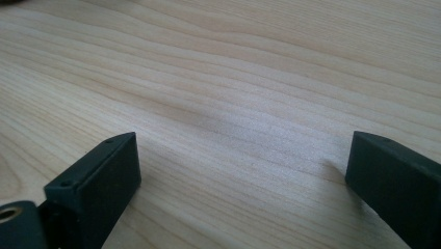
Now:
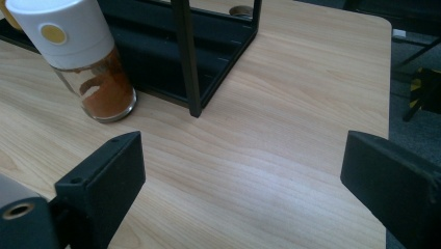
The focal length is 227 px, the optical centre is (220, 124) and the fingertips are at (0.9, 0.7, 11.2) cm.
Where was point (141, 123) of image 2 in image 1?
[53, 5]
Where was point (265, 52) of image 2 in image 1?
out of view
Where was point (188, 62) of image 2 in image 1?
out of view
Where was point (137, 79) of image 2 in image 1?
out of view
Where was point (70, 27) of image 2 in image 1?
out of view
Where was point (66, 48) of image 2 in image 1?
out of view
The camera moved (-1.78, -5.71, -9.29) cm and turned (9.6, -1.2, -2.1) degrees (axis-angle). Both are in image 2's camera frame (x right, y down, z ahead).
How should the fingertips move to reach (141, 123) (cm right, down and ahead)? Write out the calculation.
In image 1: (53, 5)
Lens distortion: small
With the camera's turn undone = (53, 5) rotated by (-9.6, 1.2, 2.1) degrees = (75, 46)
Parallax in y = 46 − 123 = -77 px
Pixels from centre = 46 − 124 = -78 px
Depth = (focal length × move down − pixels from centre × move ahead) ÷ parallax = (227 × (-5.71) − (-78) × (-9.29)) ÷ (-77) = (-1296.17 − 724.62) ÷ (-77) = -2020.79 ÷ (-77) = 26.2 cm
Right of the camera = (x − centre x) × depth ÷ focal length = (141 − 220) × 26.2 ÷ 227 = -9.1 cm
Down from the camera = (y − centre y) × depth ÷ focal length = (123 − 124) × 26.2 ÷ 227 = -0.1 cm
From the fingertips = (right, down, depth) − fingertips = (-9.1, -0.1, 26.2) − (0.9, 0.7, 11.2) = (-10.0, -0.8, 15.0) cm
Between the fingers? no
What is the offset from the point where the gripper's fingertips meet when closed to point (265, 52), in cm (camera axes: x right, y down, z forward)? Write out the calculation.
In image 1: out of view, so can't triangulate
Depth ≈ 34.0 cm
Right of the camera ≈ 6.9 cm
Down from the camera ≈ -10.9 cm
From the fingertips = (right, down, depth) − fingertips = (6.9, -10.9, 34.0) − (0.9, 0.7, 11.2) = (6.0, -11.6, 22.8) cm
Between the fingers? no
